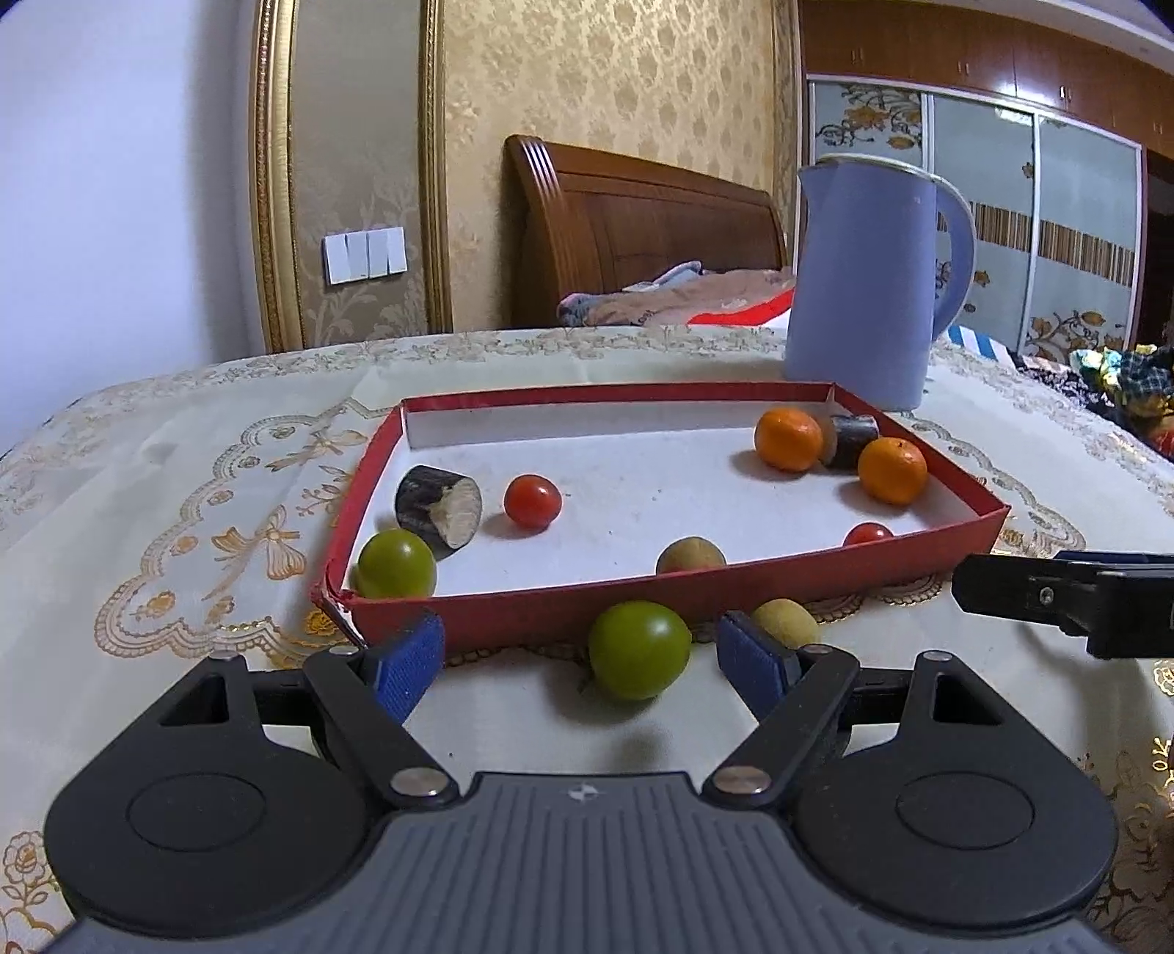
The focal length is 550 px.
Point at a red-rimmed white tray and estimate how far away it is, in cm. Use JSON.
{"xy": [650, 465], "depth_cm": 32.5}
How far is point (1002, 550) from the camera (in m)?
0.25
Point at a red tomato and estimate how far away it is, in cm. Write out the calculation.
Position in the image: (532, 498)
Edges: (508, 486), (556, 516)
Size in the image = sqrt((556 - 508)^2 + (516 - 486)^2) = 57 px
True size: about 2.7 cm
Depth = focal length * true size / size in the image = 550 * 2.7 / 57 = 26.1 cm
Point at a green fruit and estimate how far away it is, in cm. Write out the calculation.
Position in the image: (637, 643)
Edges: (601, 683), (673, 612)
Size in the image = sqrt((673 - 601)^2 + (683 - 612)^2) = 101 px
True size: about 3.3 cm
Depth = focal length * true size / size in the image = 550 * 3.3 / 101 = 18.0 cm
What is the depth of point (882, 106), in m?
2.46
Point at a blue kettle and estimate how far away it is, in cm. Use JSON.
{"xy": [866, 316], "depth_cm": 41.7}
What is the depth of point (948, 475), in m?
0.27
